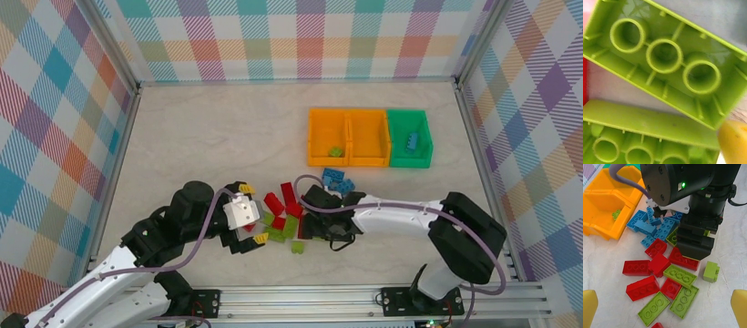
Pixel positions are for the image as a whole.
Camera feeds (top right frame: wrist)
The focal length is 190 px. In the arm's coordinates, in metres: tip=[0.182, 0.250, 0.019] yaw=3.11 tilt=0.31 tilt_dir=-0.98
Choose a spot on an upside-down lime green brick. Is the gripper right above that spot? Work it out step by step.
Upside-down lime green brick: pixel (643, 135)
Going straight down, the gripper lands at: (643, 130)
Offset right in the image ≈ 0.002 m
Offset up in the image ≈ 0.004 m
Image right, in the arm's axes = (cos(yaw), sin(yaw)) = (cos(3.11), sin(3.11)) = (-1.000, 0.032)
Image up, in the arm's axes = (-sin(yaw), cos(yaw)) = (-0.032, -1.000)
Move = offset right * image right + offset up * image up = 0.002 * (-1.000, 0.032) + 0.004 * (-0.032, -1.000) = (-0.002, -0.004) m
Target = tip + move = (0.182, 0.250) + (-0.002, -0.004) = (0.180, 0.246) m
Length of the move = sqrt((-0.002)^2 + (-0.004)^2) = 0.004 m
Lined up (within 0.02 m)? 0.004 < 0.02, so yes
